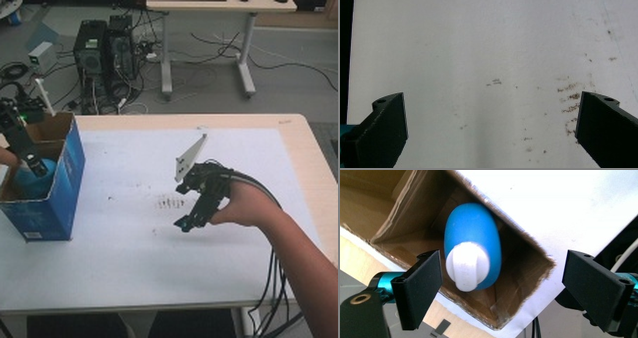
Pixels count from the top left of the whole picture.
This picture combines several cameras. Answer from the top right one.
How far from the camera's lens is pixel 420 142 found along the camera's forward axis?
20.7 cm

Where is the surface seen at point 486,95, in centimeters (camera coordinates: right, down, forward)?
(-0.4, 1.2, 22.4)

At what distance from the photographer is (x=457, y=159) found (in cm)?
20.4

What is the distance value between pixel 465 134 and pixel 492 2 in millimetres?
158

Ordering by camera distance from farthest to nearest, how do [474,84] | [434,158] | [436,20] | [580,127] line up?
[436,20], [474,84], [434,158], [580,127]

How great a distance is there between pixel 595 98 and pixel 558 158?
0.440 feet

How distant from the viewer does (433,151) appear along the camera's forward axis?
0.674 ft

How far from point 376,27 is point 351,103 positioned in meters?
0.095

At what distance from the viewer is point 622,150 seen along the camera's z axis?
78 mm

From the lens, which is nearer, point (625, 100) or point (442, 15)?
point (625, 100)

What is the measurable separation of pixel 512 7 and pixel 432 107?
14.8 centimetres

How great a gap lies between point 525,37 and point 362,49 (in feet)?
0.616

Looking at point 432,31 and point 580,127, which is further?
point 432,31

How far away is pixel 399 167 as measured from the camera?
199 mm

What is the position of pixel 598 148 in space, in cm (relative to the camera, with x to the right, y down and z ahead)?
(4.4, 2.7, 9.1)

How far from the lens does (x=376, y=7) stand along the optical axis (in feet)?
0.829

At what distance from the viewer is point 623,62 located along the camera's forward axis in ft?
0.789

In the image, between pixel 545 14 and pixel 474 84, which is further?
pixel 545 14

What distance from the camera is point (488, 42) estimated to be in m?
0.242

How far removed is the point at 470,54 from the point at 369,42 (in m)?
0.120

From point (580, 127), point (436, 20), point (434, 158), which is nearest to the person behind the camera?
point (580, 127)

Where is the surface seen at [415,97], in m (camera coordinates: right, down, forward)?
(-0.078, 0.015, 0.221)

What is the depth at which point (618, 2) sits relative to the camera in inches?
10.35
